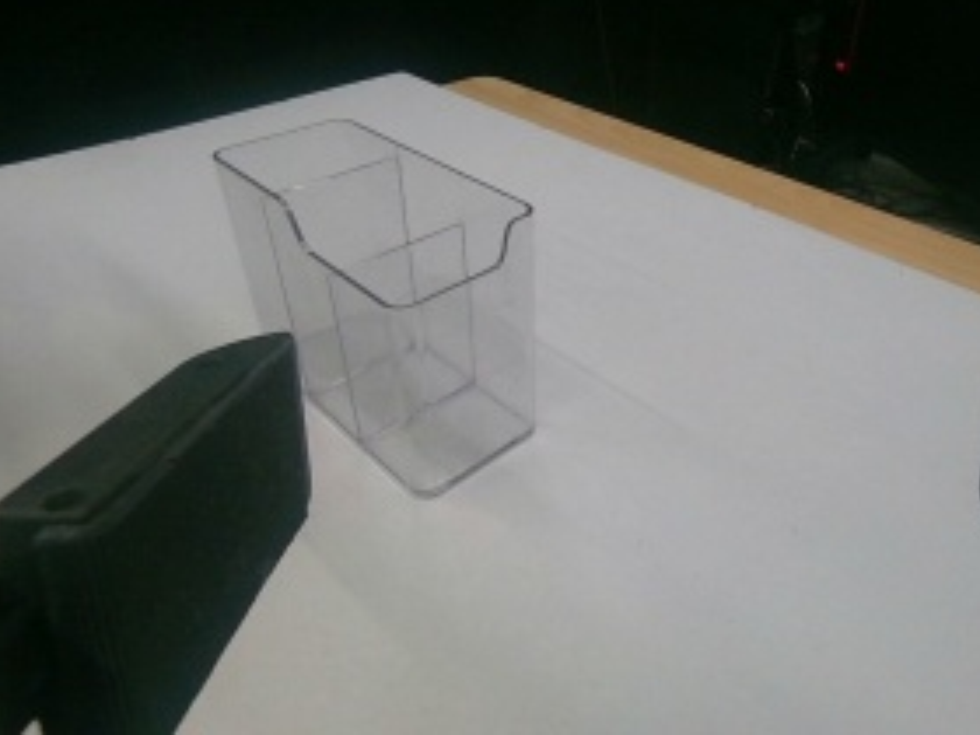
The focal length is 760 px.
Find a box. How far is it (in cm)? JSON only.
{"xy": [411, 330], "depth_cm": 24.0}
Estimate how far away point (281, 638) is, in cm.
23.5
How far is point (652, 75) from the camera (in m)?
1.68
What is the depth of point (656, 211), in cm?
49.0
